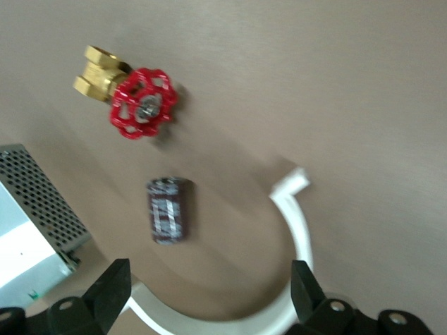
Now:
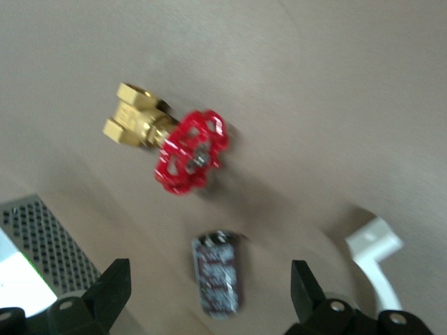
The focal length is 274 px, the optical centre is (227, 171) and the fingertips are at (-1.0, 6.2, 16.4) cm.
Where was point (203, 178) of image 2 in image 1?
[154, 128]
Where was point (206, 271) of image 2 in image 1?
[155, 205]
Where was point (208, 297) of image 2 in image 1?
[156, 227]
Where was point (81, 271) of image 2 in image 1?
[57, 208]
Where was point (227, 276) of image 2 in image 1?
[173, 212]
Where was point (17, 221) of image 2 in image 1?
[3, 162]
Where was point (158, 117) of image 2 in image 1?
[118, 75]
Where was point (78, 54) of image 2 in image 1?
[55, 20]
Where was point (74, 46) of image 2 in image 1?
[52, 13]
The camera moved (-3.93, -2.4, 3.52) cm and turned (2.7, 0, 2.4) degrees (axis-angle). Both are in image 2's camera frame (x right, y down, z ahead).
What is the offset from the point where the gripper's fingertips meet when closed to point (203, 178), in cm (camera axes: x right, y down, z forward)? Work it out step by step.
Match in image 1: (154, 128)
Lens distortion: small
With the camera's turn undone = (154, 128) rotated by (-2.7, 0, -2.4) degrees = (153, 144)
Parallax in x = 153 - 203 = -50 px
Pixels from centre = 153 - 227 = -74 px
Depth = (focal length * move right - pixels from centre * move ahead) / parallax = (274 * (-3.93) - (-74) * 3.52) / (-50) = (-1076.82 - (-260.48)) / (-50) = -816.34 / (-50) = 16.3 cm
Right of the camera = (x - centre x) * depth / focal length = (203 - 227) * 16.3 / 274 = -1.4 cm
Down from the camera = (y - centre y) * depth / focal length = (178 - 171) * 16.3 / 274 = 0.4 cm
Offset = (right, down, depth) - fingertips = (-1.4, 0.4, 16.3) - (-1.0, 6.2, 16.4) = (-0.4, -5.8, -0.1) cm
Would closing now pinch that exact spot? no
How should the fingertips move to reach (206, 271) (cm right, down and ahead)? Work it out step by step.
Match in image 1: (155, 205)
Lens distortion: small
With the camera's turn undone = (155, 205) rotated by (-2.7, 0, -2.4) degrees = (156, 221)
Parallax in x = 156 - 206 = -50 px
Pixels from centre = 156 - 227 = -71 px
Depth = (focal length * move right - pixels from centre * move ahead) / parallax = (274 * (-3.93) - (-71) * 3.52) / (-50) = (-1076.82 - (-249.92)) / (-50) = -826.9 / (-50) = 16.5 cm
Right of the camera = (x - centre x) * depth / focal length = (206 - 227) * 16.5 / 274 = -1.3 cm
Down from the camera = (y - centre y) * depth / focal length = (271 - 171) * 16.5 / 274 = 6.0 cm
Offset = (right, down, depth) - fingertips = (-1.3, 6.0, 16.5) - (-1.0, 6.2, 16.4) = (-0.3, -0.2, 0.1) cm
Would closing now pinch that exact spot? yes
